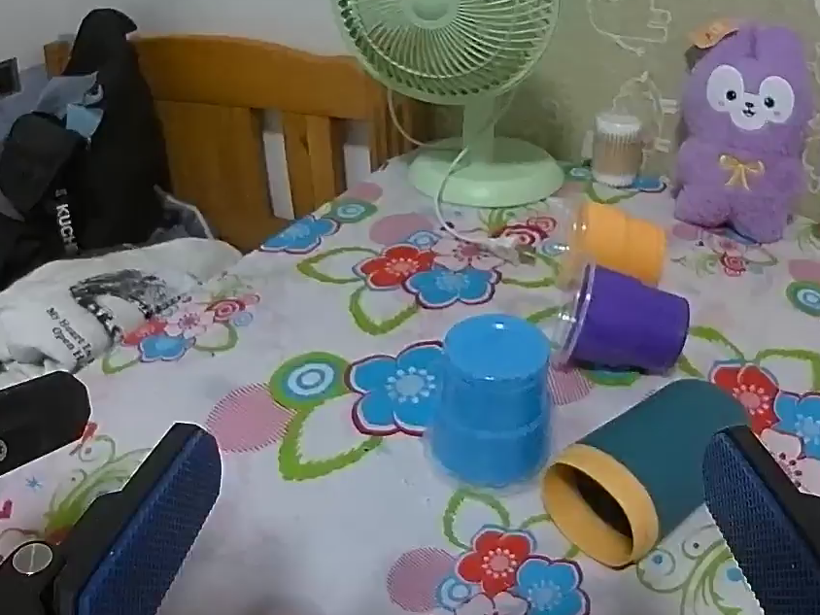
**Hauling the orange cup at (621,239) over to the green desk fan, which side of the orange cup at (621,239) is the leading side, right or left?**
left

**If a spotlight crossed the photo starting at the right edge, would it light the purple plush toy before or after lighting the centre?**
before

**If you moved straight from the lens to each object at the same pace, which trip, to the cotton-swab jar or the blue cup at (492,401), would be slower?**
the cotton-swab jar

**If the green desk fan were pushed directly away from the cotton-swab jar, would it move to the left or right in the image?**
left

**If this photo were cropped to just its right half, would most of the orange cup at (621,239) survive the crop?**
yes

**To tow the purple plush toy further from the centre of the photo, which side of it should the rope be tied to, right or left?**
right

